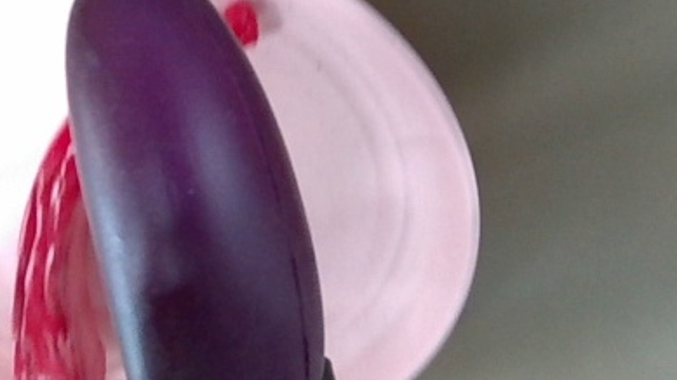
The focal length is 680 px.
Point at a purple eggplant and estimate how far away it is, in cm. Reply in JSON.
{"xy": [187, 175], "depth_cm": 10.2}
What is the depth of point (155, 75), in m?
0.102
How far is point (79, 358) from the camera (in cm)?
21.5
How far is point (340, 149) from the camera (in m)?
0.201
